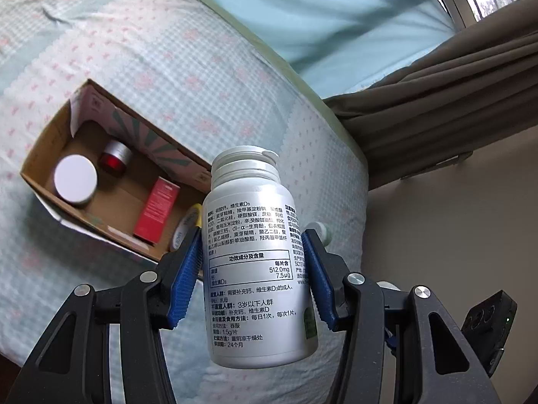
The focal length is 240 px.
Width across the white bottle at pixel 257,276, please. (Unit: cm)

4.4 centimetres

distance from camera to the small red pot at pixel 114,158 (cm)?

31.0 centimetres

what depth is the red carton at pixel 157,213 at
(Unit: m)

0.341 metres

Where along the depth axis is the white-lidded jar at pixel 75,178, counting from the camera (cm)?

25.5 centimetres

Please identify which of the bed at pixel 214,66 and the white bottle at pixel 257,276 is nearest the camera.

the white bottle

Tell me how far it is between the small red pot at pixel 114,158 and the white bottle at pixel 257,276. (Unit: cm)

31.5 centimetres

